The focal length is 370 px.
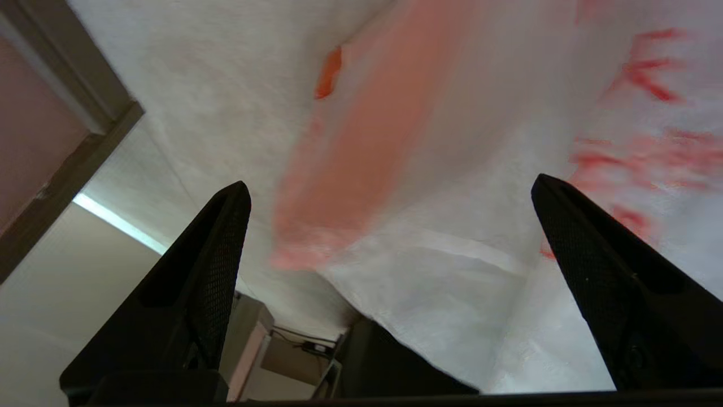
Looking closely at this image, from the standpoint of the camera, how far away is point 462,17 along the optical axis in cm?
16.8

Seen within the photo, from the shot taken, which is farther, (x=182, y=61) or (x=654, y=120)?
(x=182, y=61)

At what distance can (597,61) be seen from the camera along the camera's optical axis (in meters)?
0.168

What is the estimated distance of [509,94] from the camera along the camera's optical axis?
7.74 inches

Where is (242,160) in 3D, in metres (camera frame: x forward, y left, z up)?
(0.356, 0.114, 0.048)

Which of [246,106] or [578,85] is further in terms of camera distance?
[246,106]

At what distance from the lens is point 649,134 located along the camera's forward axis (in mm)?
188

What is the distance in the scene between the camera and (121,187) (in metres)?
0.528

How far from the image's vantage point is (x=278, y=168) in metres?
0.347

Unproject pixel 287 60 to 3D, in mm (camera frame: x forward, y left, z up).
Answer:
(228, 45, 93)

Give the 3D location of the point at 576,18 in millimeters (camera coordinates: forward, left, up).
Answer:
(155, -93, 82)

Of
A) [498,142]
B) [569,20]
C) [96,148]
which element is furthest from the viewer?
[96,148]

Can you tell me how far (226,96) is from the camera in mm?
282

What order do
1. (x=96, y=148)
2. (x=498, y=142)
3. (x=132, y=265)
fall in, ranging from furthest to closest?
(x=132, y=265), (x=96, y=148), (x=498, y=142)

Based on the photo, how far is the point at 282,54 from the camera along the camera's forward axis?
0.225m

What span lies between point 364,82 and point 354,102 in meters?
0.016

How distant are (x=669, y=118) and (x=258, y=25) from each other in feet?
0.727

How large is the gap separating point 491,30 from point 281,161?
0.711 ft

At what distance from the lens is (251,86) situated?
0.260 m

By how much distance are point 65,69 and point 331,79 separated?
0.657 feet

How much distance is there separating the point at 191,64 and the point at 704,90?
0.295 m

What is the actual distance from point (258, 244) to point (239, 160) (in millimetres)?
219

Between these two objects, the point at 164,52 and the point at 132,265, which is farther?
the point at 132,265
